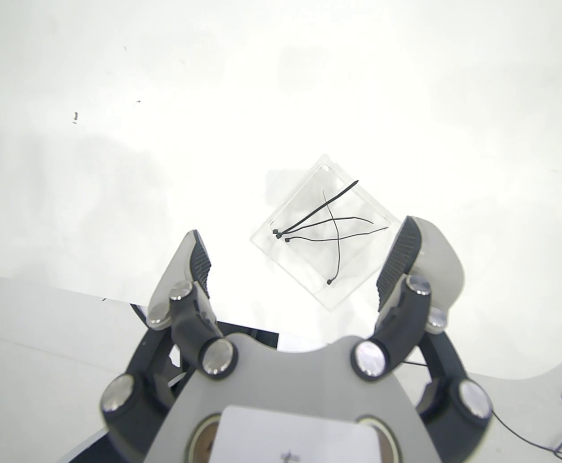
Please tell me the depth of the spot at 243,302 as seen from the camera.
A. 8 cm
B. 25 cm
C. 14 cm
B
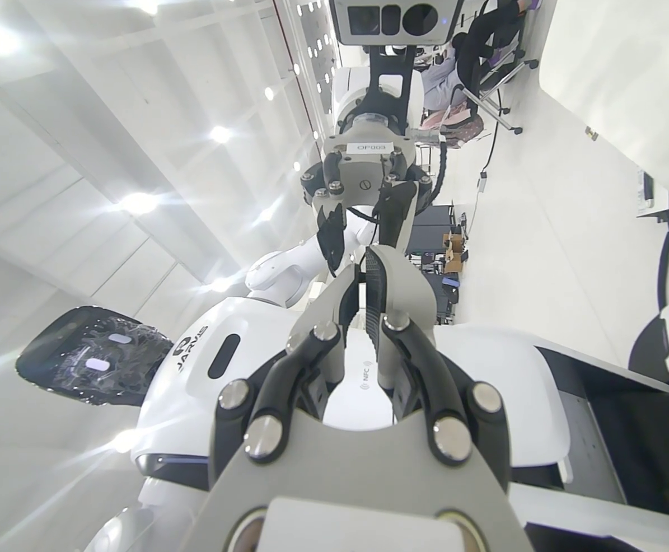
Please tell me the depth of the spot at 205,466 as seen from the camera.
A. 39 cm
B. 161 cm
C. 329 cm
D. 79 cm
A
